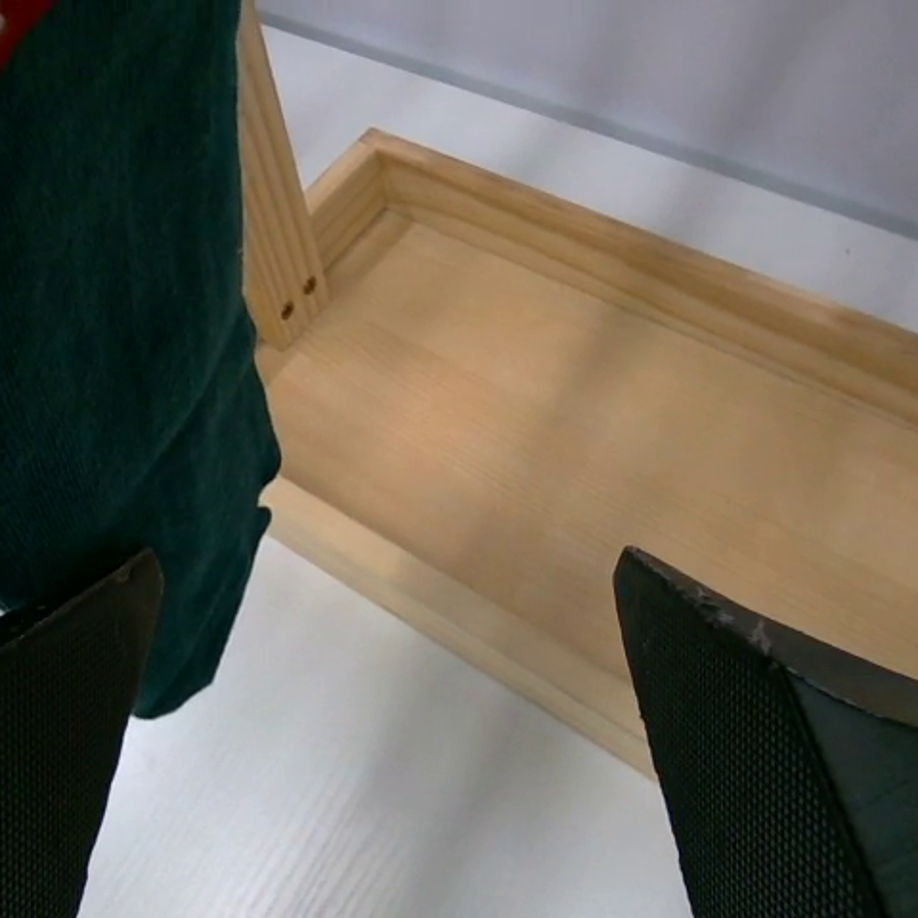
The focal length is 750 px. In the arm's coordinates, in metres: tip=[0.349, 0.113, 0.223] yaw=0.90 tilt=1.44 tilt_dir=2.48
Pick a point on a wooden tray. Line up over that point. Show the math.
Wooden tray: pixel (532, 387)
Spot straight below the gripper: (428, 766)
Offset right in the picture ≈ 0.061 m
Offset up in the picture ≈ 0.193 m
Picture right, in the arm's axes = (cos(yaw), sin(yaw)) = (cos(0.90), sin(0.90)) = (0.622, 0.783)
Picture up, in the arm's axes = (-sin(yaw), cos(yaw)) = (-0.783, 0.622)
Move = offset right × picture right + offset up × picture up = 0.061 × (0.622, 0.783) + 0.193 × (-0.783, 0.622) = (-0.113, 0.168) m
Target = tip + move = (0.349, 0.113) + (-0.113, 0.168) = (0.236, 0.281) m
Distance to move = √((-0.113)² + 0.168²) = 0.202 m
Lined up already (within 0.02 m)? 0.202 ≥ 0.02, so no
